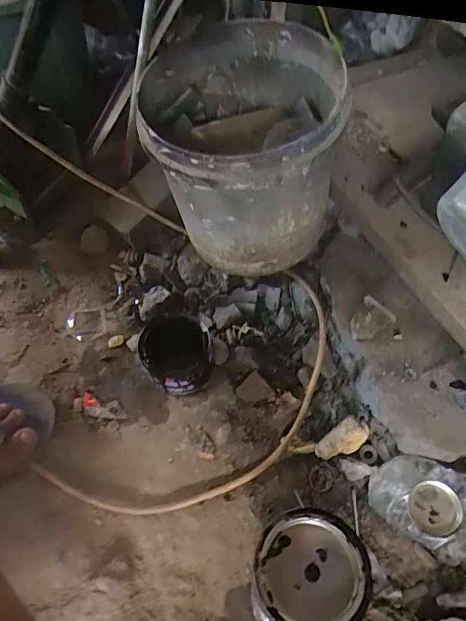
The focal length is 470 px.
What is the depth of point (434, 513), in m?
0.536
